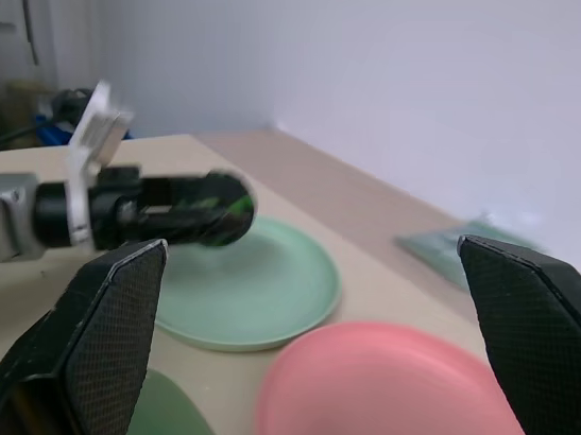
How far is point [343, 420] located from point [514, 229], in centimetres?
38.0 centimetres
How far away does point [251, 311] sit from the point where this was shot, in centimetres?
34.7 centimetres
Depth reading at point [343, 420], in centimetres?
26.7 centimetres
How far is point [306, 289] from point [251, 311], in centimetres?
6.0 centimetres
How much further away from here is point [306, 289] than point [262, 405], in centimetres?
11.7 centimetres
What's the depth to point [429, 207], in centimetres?
59.9 centimetres
Point [429, 207] to point [575, 376], how far, in centimetres?
55.7 centimetres
camera to point [575, 376] longer than camera to point [514, 229]? (yes/no)
no
